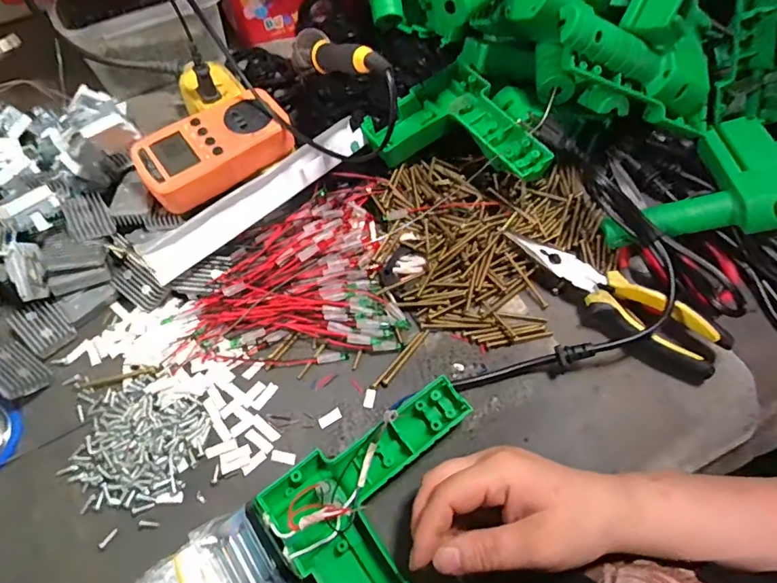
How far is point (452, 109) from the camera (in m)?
0.42
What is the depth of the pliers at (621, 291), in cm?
39.7
